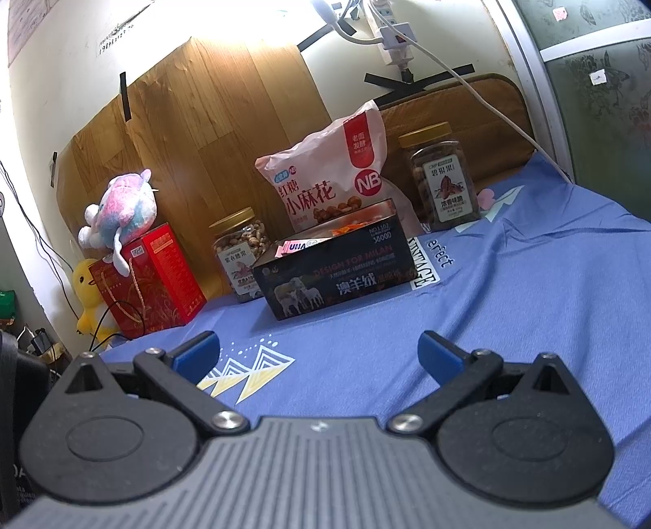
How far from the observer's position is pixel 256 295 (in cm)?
55.3

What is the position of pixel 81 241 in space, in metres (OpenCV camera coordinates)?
(-0.527, -0.042, 0.527)

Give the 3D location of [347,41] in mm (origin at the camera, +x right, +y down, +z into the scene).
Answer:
(59, -419, 469)

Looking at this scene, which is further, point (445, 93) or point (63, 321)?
point (63, 321)

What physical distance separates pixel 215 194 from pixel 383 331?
460mm

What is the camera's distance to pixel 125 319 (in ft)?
1.88

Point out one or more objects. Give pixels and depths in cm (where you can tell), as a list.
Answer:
- pink plush toy (117, 207): 48.5 cm
- red gift box (158, 280): 53.4 cm
- frosted glass door (598, 81)
- white power strip (390, 24)

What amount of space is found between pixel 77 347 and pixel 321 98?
0.95 meters

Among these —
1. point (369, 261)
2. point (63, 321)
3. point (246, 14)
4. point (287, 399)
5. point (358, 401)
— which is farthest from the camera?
point (63, 321)

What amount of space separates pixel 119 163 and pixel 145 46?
29.1 cm

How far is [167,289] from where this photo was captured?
21.25 inches

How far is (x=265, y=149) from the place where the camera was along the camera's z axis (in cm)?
55.7

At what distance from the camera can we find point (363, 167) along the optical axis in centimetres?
47.8

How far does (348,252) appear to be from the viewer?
370 mm

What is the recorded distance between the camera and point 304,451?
47 mm

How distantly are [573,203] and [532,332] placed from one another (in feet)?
0.88

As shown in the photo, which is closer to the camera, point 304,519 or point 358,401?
point 304,519

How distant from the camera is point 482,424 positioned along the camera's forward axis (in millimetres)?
49
